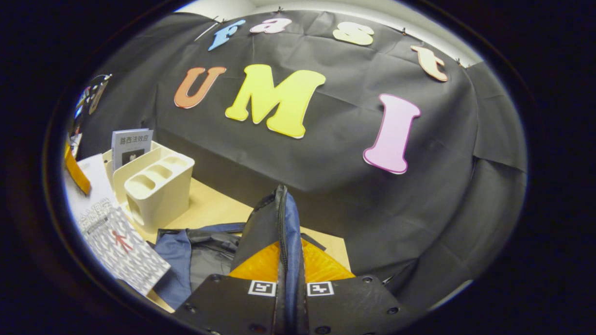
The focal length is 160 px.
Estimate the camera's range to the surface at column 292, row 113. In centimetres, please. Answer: 54.0 centimeters.
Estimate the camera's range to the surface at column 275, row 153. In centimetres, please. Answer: 56.0 centimeters.
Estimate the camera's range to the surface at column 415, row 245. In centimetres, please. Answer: 43.3 centimeters.
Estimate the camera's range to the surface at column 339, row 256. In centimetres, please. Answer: 46.6 centimeters.
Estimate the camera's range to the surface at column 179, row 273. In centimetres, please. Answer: 18.0 centimeters.
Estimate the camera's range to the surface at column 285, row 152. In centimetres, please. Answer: 55.3 centimeters.
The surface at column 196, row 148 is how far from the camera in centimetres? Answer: 62.3 centimeters.
